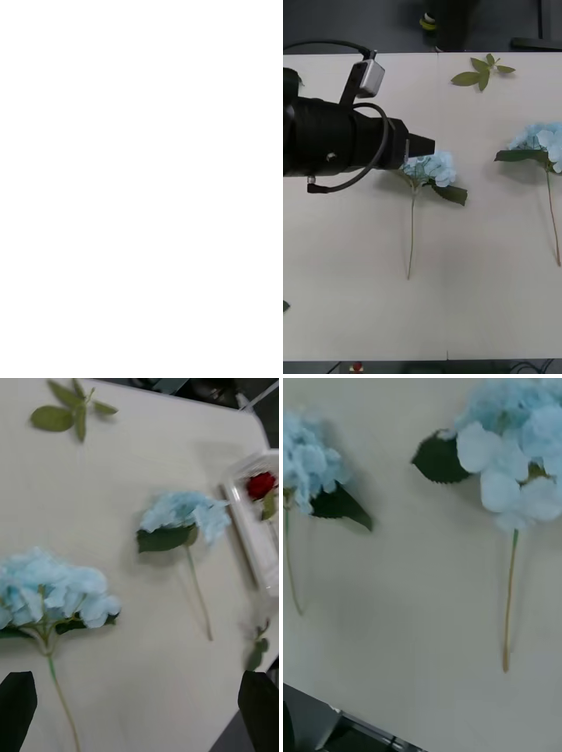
- What's the distance to the larger flower near x=536, y=461 from the camera position? I need it in mm.
- 228 millimeters
- Tell me the distance between the camera and the point at x=300, y=726. I need it in mm.
- 1975 millimeters
- depth of the point at x=515, y=677
I need it in mm.
- 397 millimeters
- which is deeper the point at x=314, y=691 or the point at x=427, y=659
- The point at x=314, y=691
- Checking: how far is the point at x=376, y=488 from my camera right now? I need it in mm.
- 411 millimeters
- Please compute the straight-line distance between the point at x=559, y=523 and the larger flower near x=536, y=461. I need it in mm.
- 117 millimeters
- Estimate how far from the lens the point at x=559, y=523 is. I need it in mm.
- 327 millimeters
